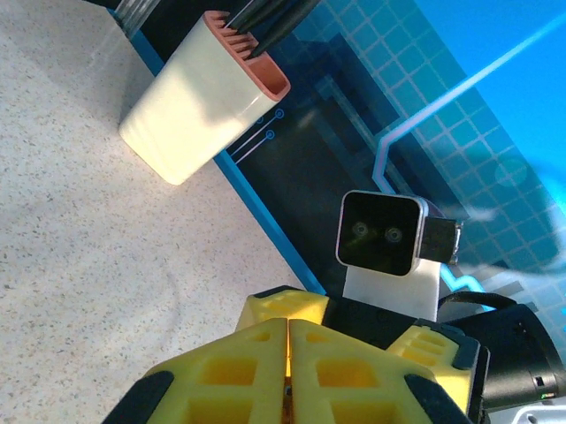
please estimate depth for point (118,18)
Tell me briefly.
Roughly 66.5 centimetres from the viewpoint.
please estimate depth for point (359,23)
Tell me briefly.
Roughly 55.9 centimetres from the viewpoint.
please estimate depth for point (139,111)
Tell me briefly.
Roughly 45.6 centimetres from the viewpoint.
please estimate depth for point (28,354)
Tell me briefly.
Roughly 26.6 centimetres from the viewpoint.
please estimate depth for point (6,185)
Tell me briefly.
Roughly 32.3 centimetres from the viewpoint.
